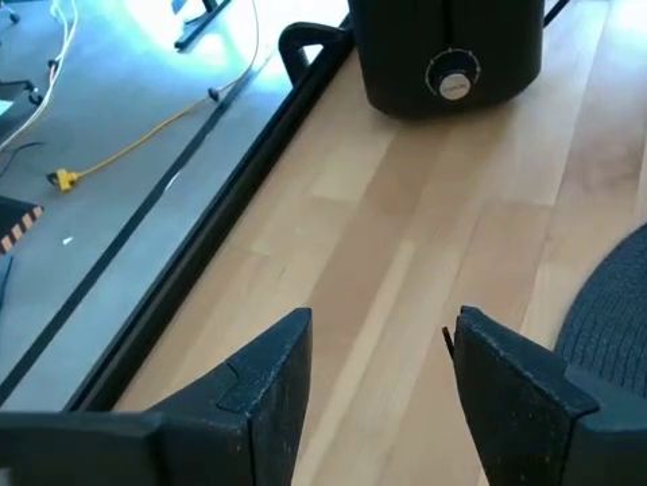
the surface at x=170, y=185 depth value - 1.82 m
distance from the surface at x=43, y=93 to the surface at x=256, y=61 - 1.43 m
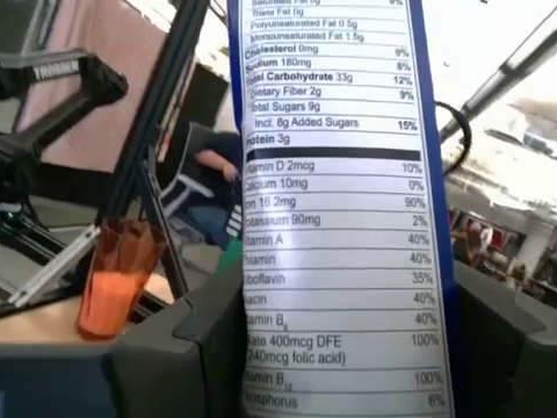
the surface at x=380, y=132 depth value - 0.08 m
distance from the surface at x=380, y=132 to the surface at x=305, y=159 - 0.02 m
